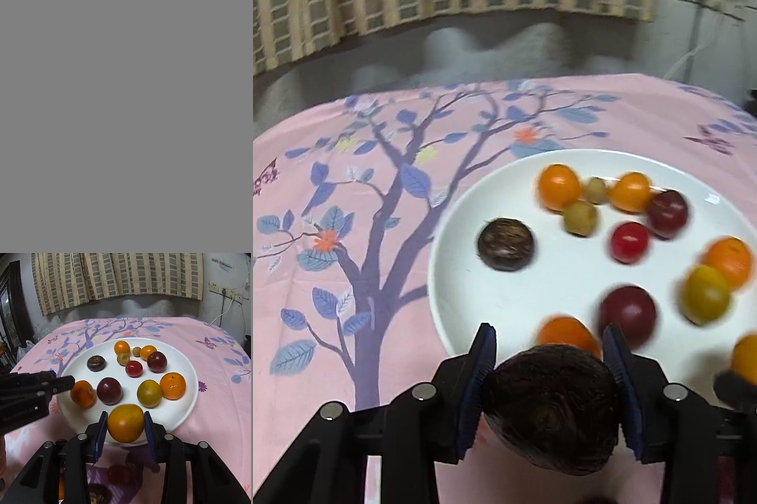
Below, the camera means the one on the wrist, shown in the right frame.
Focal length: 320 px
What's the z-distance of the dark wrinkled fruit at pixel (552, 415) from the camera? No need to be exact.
8 cm from the camera.
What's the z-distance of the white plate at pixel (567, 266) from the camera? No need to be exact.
23 cm from the camera.
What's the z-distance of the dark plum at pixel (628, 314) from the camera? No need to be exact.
17 cm from the camera.
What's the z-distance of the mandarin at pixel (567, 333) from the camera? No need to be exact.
15 cm from the camera.
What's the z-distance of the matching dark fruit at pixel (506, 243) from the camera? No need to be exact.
22 cm from the camera.
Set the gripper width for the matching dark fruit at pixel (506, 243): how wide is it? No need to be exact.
I'd put it at 4 cm.
